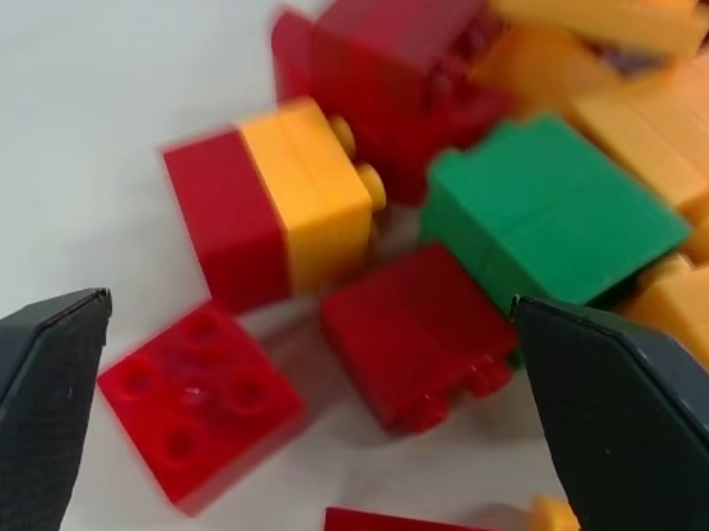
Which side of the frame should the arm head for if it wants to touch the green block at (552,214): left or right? Right.
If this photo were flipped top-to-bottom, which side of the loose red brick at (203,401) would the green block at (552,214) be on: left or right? Right.
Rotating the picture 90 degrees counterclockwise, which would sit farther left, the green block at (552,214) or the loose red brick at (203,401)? The green block.
